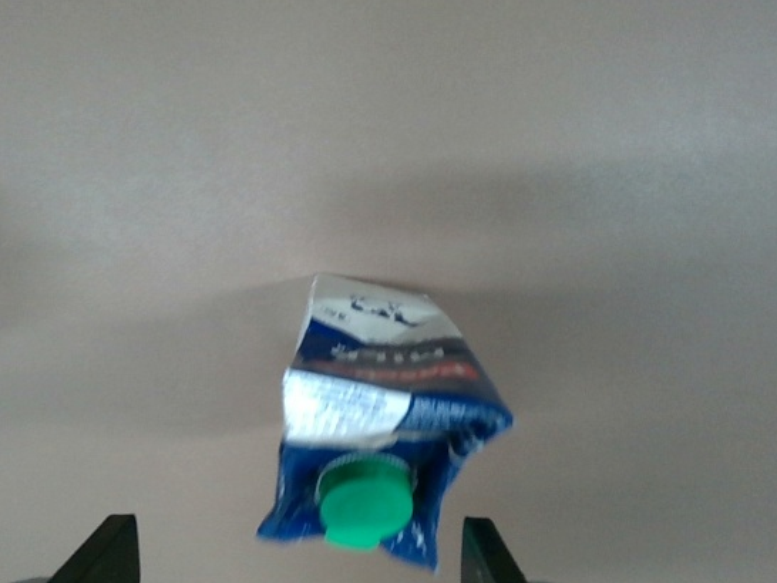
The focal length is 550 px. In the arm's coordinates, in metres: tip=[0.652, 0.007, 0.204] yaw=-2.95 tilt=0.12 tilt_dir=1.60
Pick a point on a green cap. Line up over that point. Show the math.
Green cap: pixel (363, 488)
Going straight down, the gripper lands at: (303, 525)
Offset right in the image ≈ 0.019 m
Offset up in the image ≈ 0.019 m
Image right, in the arm's axes = (cos(yaw), sin(yaw)) = (cos(-2.95), sin(-2.95)) = (-0.982, -0.190)
Image up, in the arm's axes = (-sin(yaw), cos(yaw)) = (0.190, -0.982)
Move = offset right * image right + offset up * image up = 0.019 * (-0.982, -0.190) + 0.019 * (0.190, -0.982) = (-0.015, -0.022) m
Goal = tip + move = (0.652, 0.007) + (-0.015, -0.022) = (0.637, -0.015) m
Length of the move = sqrt((-0.015)^2 + (-0.022)^2) = 0.027 m
Already lined up (within 0.02 m)? 0.027 >= 0.02, so no
